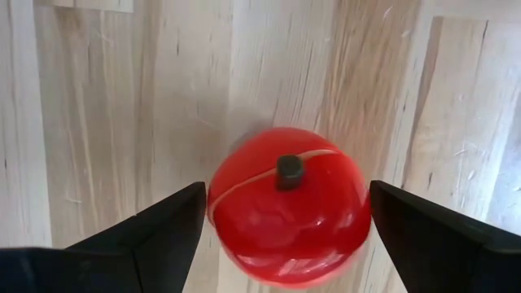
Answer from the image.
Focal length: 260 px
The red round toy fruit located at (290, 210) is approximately 5.7 cm in width.
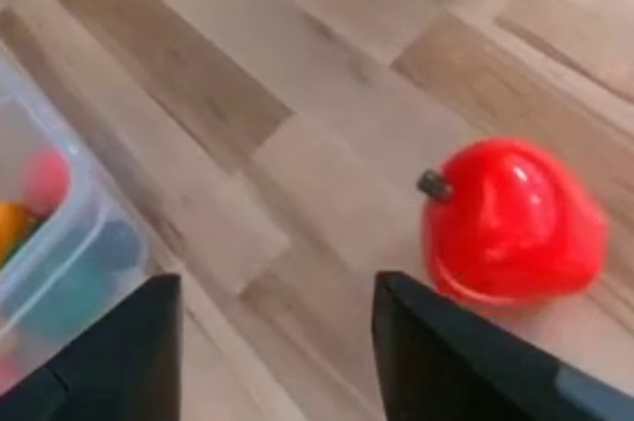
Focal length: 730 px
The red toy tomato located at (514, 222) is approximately 5.9 cm in width.
